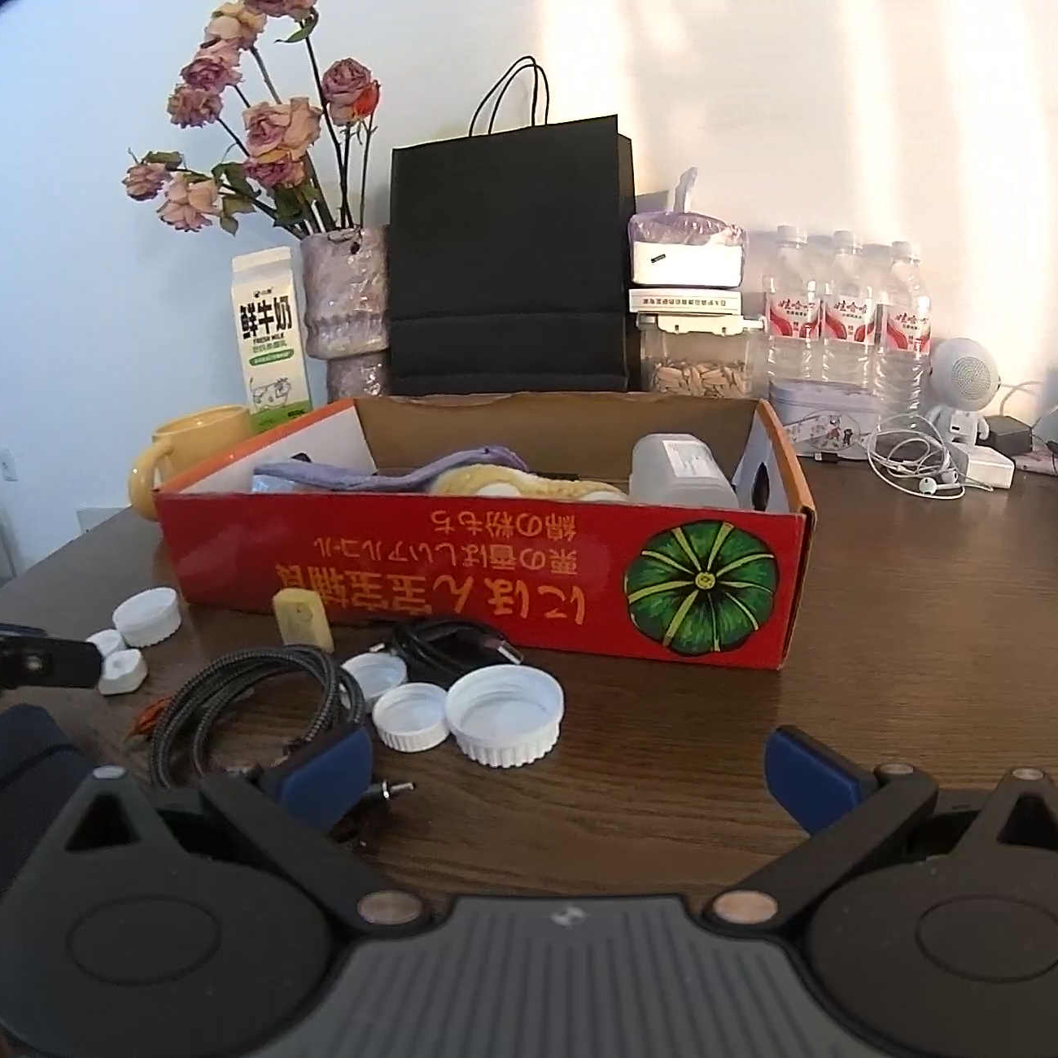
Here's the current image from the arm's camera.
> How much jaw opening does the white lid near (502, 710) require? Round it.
Approx. 4 cm.
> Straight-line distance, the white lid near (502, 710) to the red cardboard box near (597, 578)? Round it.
Approx. 7 cm.
